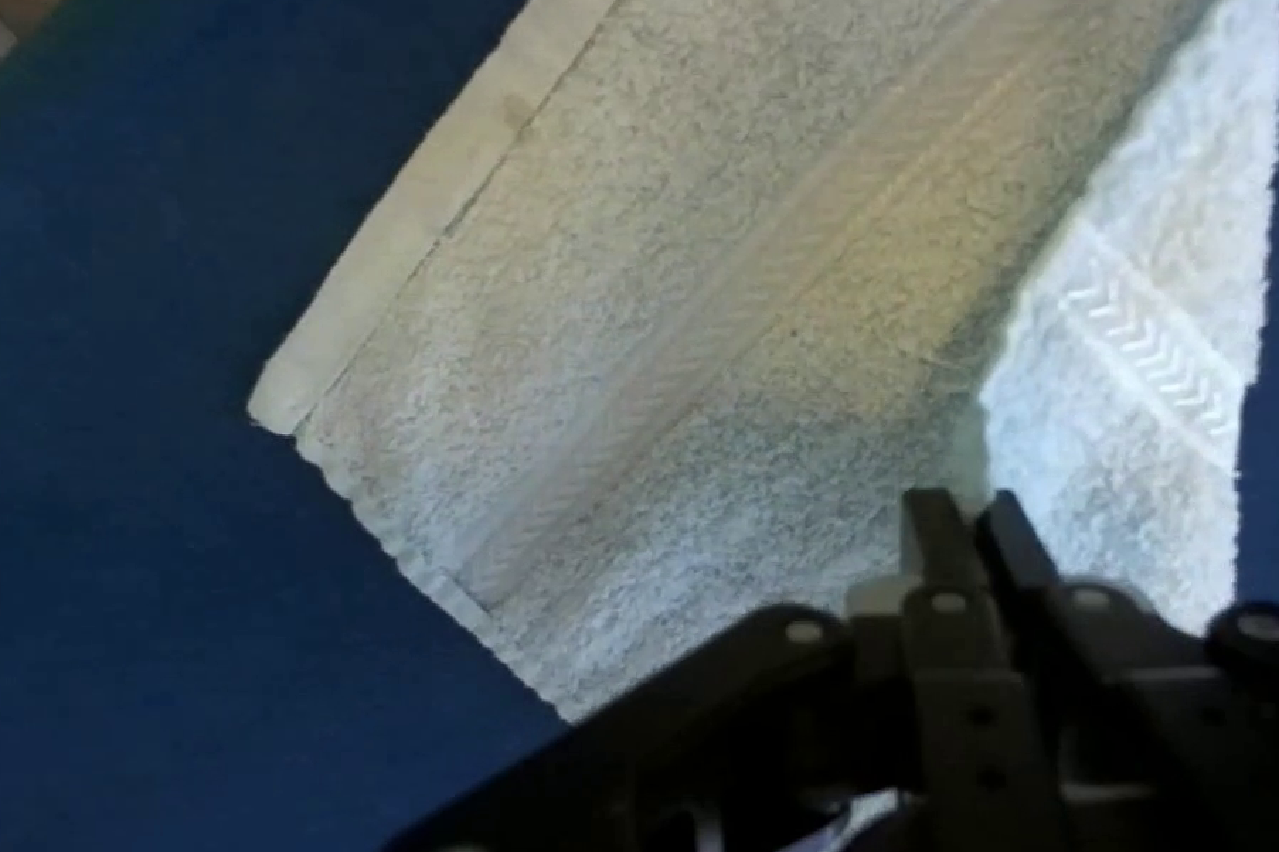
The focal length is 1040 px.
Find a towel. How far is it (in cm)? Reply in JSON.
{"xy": [806, 251], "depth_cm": 21.4}
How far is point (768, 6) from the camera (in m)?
0.201
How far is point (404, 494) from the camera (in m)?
0.242
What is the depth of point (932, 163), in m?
0.207
